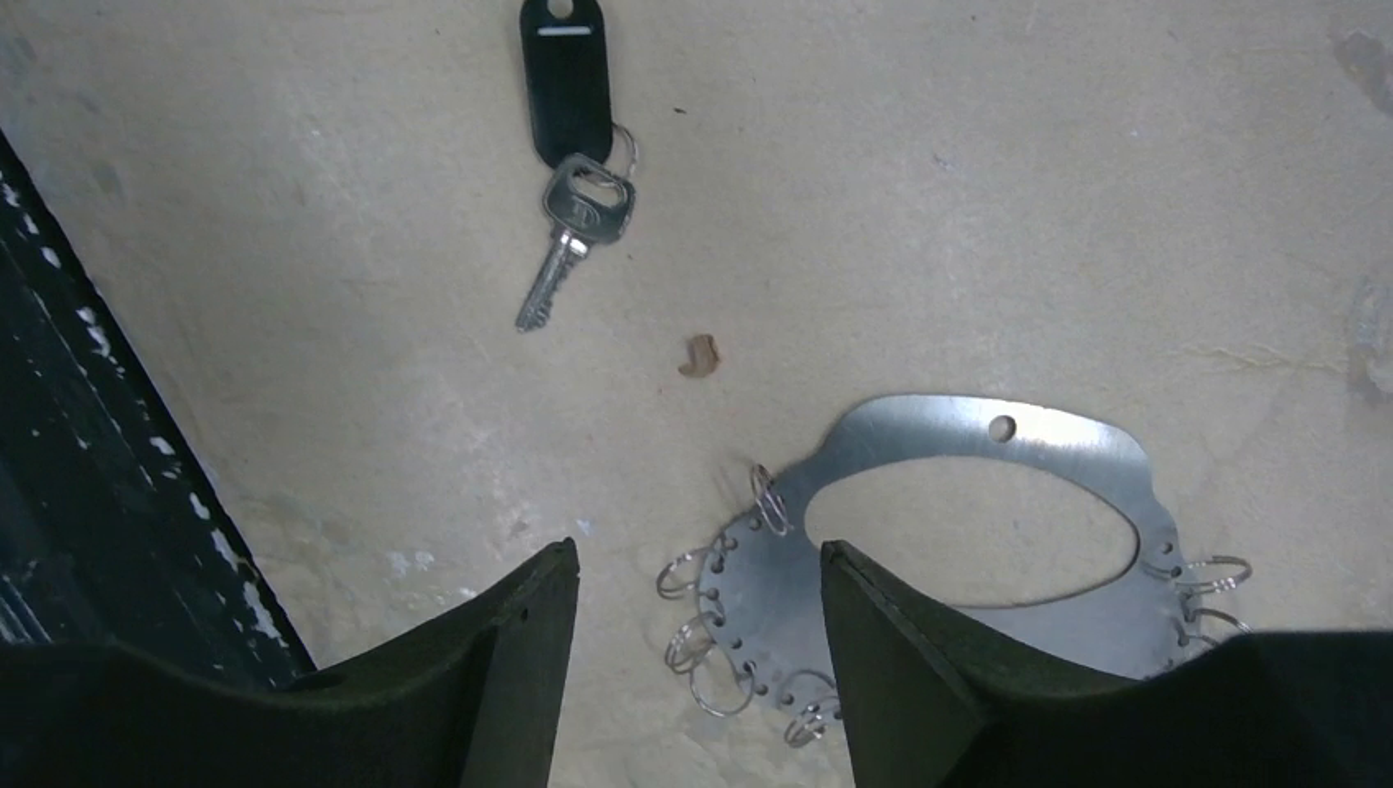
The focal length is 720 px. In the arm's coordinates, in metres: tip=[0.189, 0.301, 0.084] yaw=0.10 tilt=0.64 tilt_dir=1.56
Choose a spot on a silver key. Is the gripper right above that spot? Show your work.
Silver key: pixel (587, 222)
Where the gripper would land: (682, 446)
Error right in the image ≈ -0.027 m
Error up in the image ≈ 0.066 m
Image right, in the arm's axes = (cos(yaw), sin(yaw)) = (cos(0.10), sin(0.10)) = (0.995, 0.100)
Image up, in the arm's axes = (-sin(yaw), cos(yaw)) = (-0.100, 0.995)
Move = error right × image right + error up × image up = -0.027 × (0.995, 0.100) + 0.066 × (-0.100, 0.995) = (-0.033, 0.063) m
Goal = tip + move = (0.189, 0.301) + (-0.033, 0.063) = (0.156, 0.364) m
Distance to move = √((-0.033)² + 0.063²) = 0.071 m
Lined up (within 0.02 m)? 0.071 ≥ 0.02, so no
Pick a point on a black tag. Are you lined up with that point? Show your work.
Black tag: pixel (564, 41)
Where the gripper would land: (682, 446)
Error right in the image ≈ -0.031 m
Error up in the image ≈ 0.112 m
Image right, in the arm's axes = (cos(yaw), sin(yaw)) = (cos(0.10), sin(0.10)) = (0.995, 0.100)
Image up, in the arm's axes = (-sin(yaw), cos(yaw)) = (-0.100, 0.995)
Move = error right × image right + error up × image up = -0.031 × (0.995, 0.100) + 0.112 × (-0.100, 0.995) = (-0.042, 0.108) m
Goal = tip + move = (0.189, 0.301) + (-0.042, 0.108) = (0.147, 0.409) m
Distance to move = √((-0.042)² + 0.108²) = 0.116 m
Lined up (within 0.02 m)? 0.116 ≥ 0.02, so no
